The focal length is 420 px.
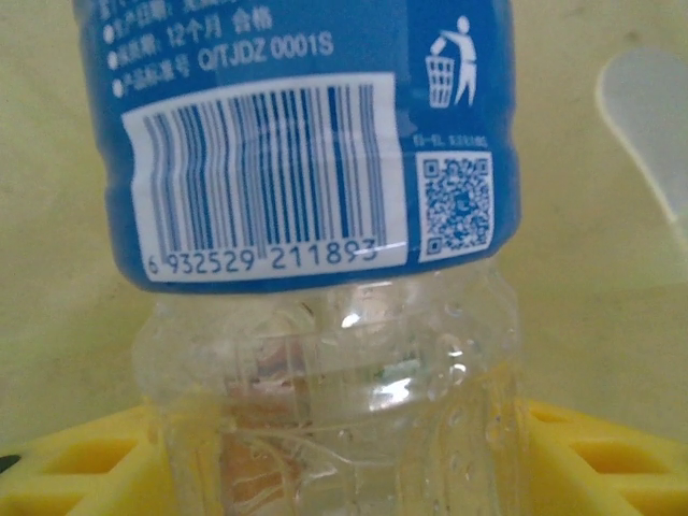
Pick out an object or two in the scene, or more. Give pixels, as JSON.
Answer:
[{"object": "blue barcode label", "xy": [312, 140]}]

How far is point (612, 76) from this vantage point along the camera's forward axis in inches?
4.45

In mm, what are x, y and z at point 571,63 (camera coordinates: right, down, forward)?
(63, -56, 119)

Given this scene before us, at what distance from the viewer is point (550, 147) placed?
0.138 metres

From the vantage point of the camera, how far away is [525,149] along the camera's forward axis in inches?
5.65

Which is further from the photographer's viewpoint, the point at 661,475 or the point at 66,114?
the point at 66,114

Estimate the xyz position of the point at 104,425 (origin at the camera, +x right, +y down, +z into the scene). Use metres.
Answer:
(-0.043, 0.029, 0.073)

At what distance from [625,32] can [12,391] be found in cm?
24.5

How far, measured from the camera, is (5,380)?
169 millimetres

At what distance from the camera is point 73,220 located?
0.195m

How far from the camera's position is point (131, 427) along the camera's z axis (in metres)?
0.073

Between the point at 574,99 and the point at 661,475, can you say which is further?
the point at 574,99

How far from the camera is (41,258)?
185 mm

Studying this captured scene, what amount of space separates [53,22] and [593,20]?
161mm

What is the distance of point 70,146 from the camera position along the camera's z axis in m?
0.172

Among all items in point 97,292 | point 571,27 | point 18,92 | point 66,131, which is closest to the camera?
point 571,27

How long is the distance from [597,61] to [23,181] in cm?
20.2

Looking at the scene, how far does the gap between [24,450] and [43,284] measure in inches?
5.97
